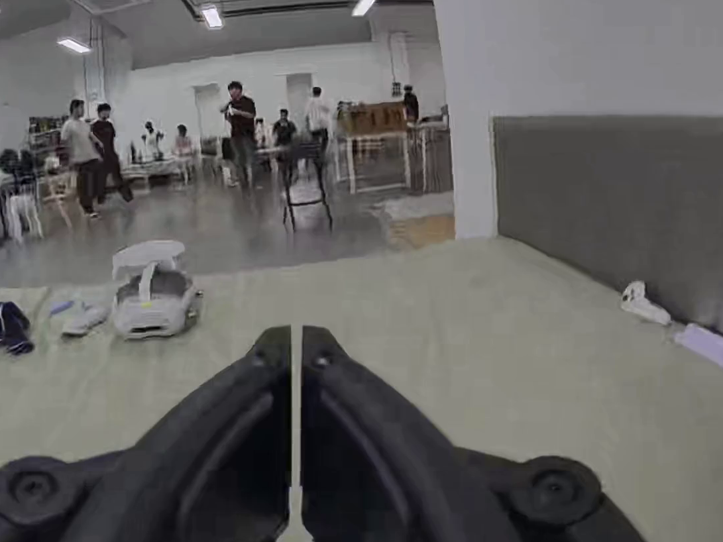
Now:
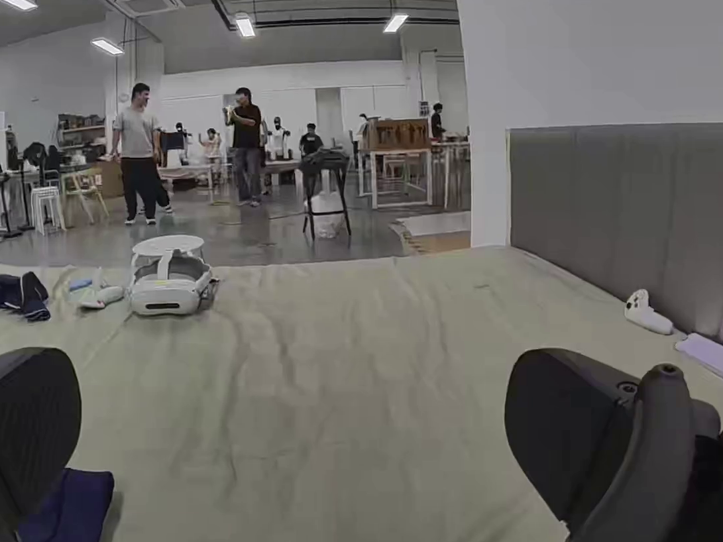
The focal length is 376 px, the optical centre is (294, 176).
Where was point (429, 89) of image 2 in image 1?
[400, 69]
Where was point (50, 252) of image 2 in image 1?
[29, 263]
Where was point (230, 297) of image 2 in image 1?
[216, 311]
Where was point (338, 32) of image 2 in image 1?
[307, 18]
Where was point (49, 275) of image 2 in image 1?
[29, 297]
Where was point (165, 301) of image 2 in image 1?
[150, 324]
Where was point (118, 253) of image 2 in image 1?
[100, 257]
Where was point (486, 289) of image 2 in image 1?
[478, 286]
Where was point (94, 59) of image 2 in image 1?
[61, 59]
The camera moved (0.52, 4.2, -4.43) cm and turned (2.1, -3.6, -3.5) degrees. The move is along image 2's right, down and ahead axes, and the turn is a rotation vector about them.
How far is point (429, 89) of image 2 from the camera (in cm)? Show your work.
Same point in image 1: (400, 69)
Lens distortion: too large to triangulate
Depth by eye ≈ 716.1 cm
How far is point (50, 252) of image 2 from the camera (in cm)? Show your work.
Same point in image 1: (29, 263)
Lens distortion: too large to triangulate
Depth by eye ≈ 305.1 cm
